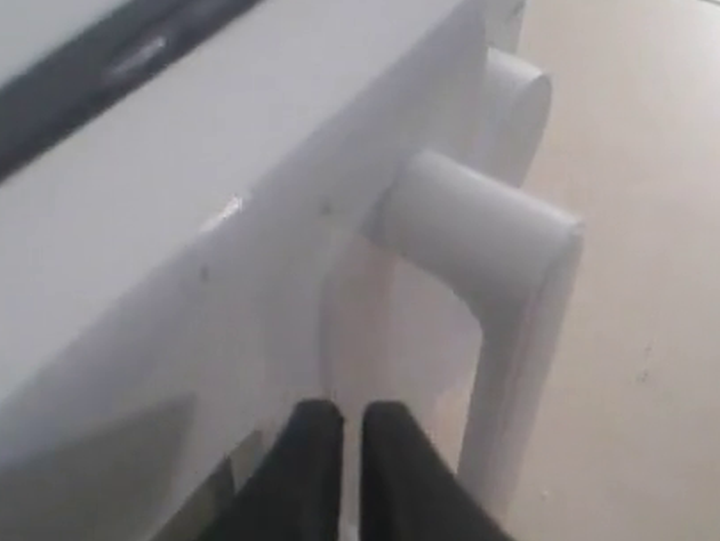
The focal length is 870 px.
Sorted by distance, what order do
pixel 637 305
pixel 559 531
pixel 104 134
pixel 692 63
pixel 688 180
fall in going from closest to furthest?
pixel 104 134
pixel 559 531
pixel 637 305
pixel 688 180
pixel 692 63

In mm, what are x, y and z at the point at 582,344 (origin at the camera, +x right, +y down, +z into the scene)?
(104, 34, 408)

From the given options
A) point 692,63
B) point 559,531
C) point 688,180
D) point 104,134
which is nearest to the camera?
point 104,134

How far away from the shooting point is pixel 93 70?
0.138 metres

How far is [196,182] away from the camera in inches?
4.62

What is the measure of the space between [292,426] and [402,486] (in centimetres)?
2.0

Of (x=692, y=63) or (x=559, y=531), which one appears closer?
(x=559, y=531)

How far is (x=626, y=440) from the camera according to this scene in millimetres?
375

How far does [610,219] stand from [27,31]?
37.5 centimetres

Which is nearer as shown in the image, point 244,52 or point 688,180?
point 244,52

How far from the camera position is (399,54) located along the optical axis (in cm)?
14.0

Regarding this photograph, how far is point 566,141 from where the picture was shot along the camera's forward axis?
502 mm

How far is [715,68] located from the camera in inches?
21.32

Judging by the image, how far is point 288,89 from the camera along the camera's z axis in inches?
5.16

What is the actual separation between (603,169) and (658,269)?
0.244 feet

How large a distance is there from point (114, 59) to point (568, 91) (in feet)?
1.412

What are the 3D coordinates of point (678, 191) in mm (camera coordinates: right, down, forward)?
(172, -43, 473)

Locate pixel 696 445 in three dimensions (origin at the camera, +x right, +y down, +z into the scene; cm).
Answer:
(14.2, 7.4, 37.3)

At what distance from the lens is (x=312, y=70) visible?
0.442ft

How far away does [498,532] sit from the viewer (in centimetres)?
8.1

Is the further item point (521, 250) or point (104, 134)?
point (521, 250)

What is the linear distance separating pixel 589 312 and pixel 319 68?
313 millimetres

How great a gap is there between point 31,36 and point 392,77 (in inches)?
2.15
